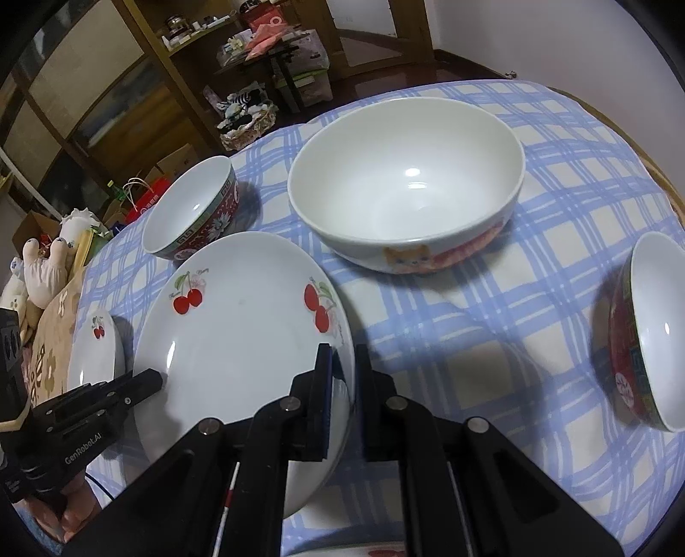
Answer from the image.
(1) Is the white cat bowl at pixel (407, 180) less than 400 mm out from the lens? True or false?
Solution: True.
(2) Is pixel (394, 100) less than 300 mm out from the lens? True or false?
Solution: True.
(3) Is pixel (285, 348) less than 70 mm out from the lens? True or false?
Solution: False.
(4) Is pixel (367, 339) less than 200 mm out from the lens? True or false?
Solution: True.
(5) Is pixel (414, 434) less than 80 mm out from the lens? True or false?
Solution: True.
